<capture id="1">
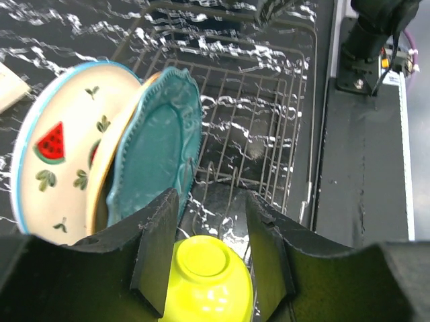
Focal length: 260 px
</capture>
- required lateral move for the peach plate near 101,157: Left.
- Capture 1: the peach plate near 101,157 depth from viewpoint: 17.7 cm.
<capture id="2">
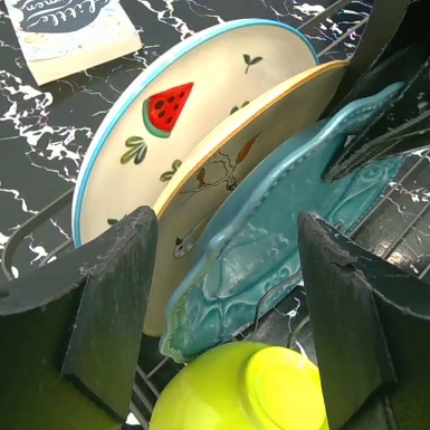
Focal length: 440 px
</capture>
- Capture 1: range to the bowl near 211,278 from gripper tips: 10.4 cm.
